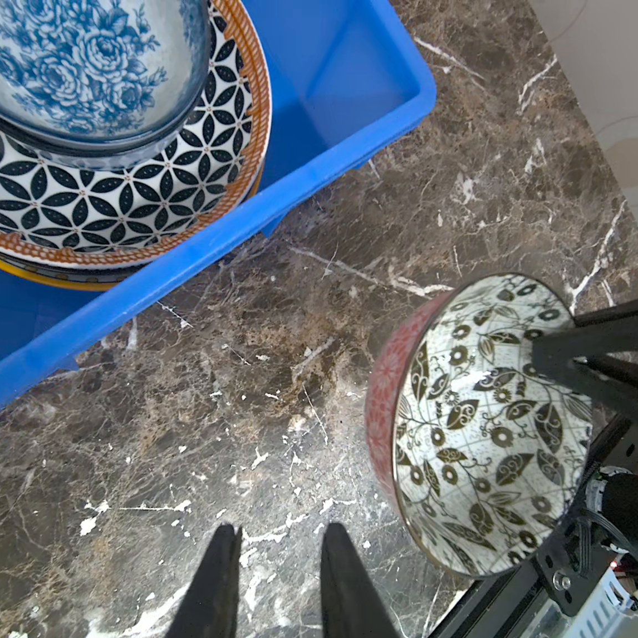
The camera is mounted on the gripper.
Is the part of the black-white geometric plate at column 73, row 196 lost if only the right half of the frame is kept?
yes
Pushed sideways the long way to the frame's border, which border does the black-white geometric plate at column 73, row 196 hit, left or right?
right
